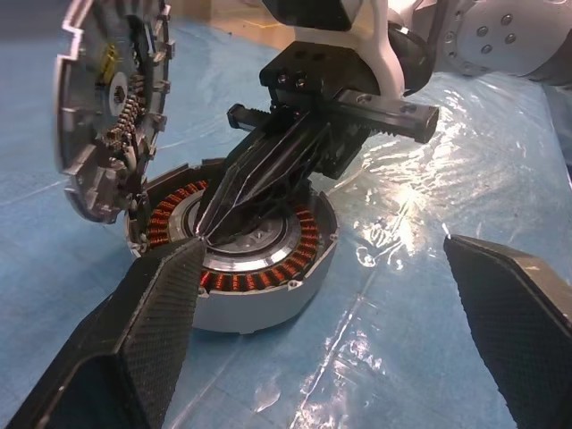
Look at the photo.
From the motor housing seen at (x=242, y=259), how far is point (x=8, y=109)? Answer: My estimate is 0.250 meters.
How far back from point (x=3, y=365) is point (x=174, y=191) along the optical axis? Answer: I'd say 0.053 meters.
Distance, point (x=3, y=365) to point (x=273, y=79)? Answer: It comes to 0.152 meters.
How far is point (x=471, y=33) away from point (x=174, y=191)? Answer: 0.189 meters or so.
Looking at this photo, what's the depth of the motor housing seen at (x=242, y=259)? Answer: Around 0.142 meters.
